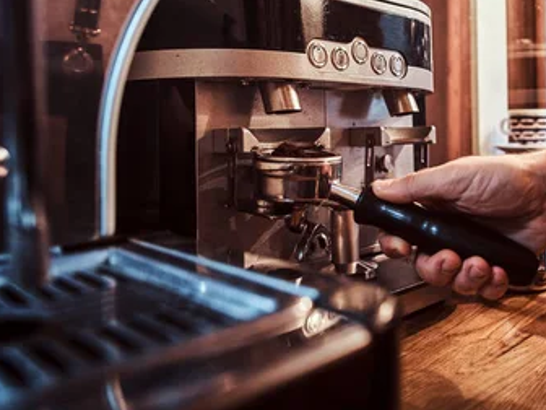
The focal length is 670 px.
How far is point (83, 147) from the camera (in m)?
0.350
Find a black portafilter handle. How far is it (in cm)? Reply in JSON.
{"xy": [441, 233], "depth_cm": 45.5}
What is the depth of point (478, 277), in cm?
48.0
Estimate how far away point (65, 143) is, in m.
0.342
